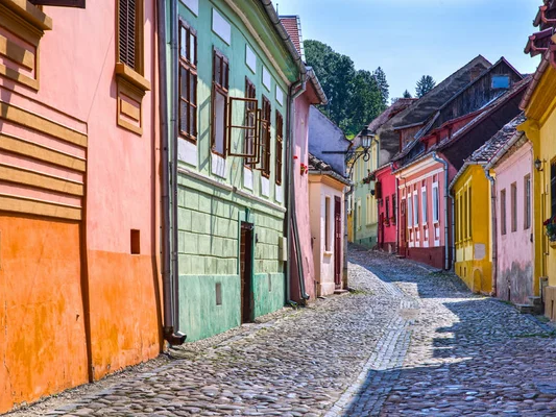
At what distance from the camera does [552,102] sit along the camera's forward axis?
16537 mm

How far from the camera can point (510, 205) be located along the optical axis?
22.6 meters

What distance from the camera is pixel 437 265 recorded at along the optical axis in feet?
122

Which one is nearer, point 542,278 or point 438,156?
point 542,278

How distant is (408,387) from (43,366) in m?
3.45

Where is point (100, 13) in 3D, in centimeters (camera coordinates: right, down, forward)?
(-171, -188, 953)

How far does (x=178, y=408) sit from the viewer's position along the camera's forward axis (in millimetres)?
7725

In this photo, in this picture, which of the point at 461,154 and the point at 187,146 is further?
the point at 461,154

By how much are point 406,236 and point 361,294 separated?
18.4 m

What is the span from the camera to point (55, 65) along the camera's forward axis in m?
8.34

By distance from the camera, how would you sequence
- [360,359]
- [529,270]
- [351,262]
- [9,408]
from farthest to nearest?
[351,262] → [529,270] → [360,359] → [9,408]

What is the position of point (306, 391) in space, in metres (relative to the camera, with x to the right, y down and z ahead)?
(0.25, 1.65, 8.92)

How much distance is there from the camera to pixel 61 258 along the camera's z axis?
8.41m

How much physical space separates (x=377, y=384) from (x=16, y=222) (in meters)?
3.93

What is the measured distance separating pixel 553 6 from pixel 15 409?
38.6 feet

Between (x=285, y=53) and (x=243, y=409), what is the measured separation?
1300 centimetres

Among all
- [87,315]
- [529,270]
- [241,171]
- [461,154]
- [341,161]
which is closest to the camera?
[87,315]

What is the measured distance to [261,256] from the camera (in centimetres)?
1844

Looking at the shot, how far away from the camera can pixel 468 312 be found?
1961 cm

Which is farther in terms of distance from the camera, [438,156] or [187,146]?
[438,156]

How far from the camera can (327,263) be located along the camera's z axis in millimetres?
26777

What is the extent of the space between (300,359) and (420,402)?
131 inches

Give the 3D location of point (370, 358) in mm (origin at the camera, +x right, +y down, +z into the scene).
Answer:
(1116, 1799, 11908)
